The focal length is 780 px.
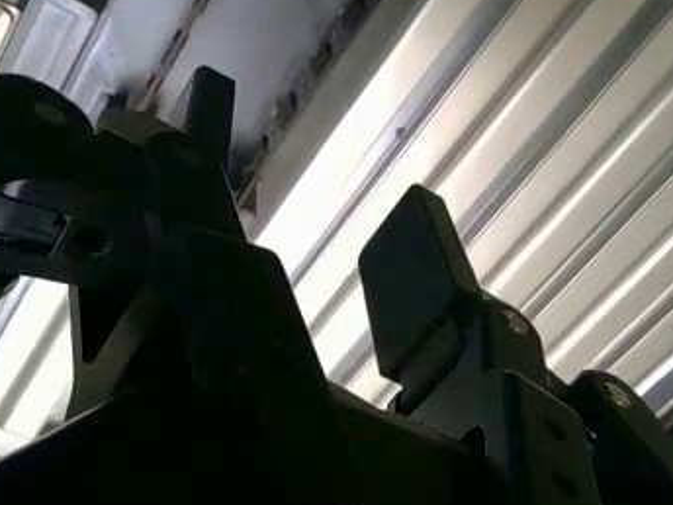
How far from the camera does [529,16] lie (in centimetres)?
22.2

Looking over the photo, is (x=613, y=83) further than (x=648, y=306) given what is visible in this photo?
No

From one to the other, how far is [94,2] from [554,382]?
0.15 metres

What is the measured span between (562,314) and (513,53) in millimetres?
101

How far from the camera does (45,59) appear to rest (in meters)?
0.20

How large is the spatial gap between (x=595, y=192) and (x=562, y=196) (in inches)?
0.42

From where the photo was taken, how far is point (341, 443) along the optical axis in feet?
0.24

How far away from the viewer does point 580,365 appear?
0.971 feet

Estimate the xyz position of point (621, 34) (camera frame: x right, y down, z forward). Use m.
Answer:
(0.083, -0.064, 0.227)

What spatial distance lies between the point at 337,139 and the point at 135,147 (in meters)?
0.14

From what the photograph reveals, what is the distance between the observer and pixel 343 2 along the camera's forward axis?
0.21 meters

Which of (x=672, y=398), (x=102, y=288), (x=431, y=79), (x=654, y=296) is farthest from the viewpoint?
(x=672, y=398)

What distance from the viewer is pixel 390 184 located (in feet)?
0.82

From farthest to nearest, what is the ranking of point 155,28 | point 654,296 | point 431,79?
1. point 654,296
2. point 431,79
3. point 155,28

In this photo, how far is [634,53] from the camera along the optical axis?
0.758 ft

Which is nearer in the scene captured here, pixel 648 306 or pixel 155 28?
pixel 155 28

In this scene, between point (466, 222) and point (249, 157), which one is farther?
point (466, 222)

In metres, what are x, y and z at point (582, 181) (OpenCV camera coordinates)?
(0.079, -0.023, 0.254)

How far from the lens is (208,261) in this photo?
92 mm

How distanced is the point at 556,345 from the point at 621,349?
0.96 inches

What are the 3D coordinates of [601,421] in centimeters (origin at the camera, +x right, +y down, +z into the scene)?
(3.6, 2.3, 11.0)

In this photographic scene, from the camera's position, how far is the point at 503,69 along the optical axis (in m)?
0.23

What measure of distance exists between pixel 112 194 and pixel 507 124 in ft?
0.55
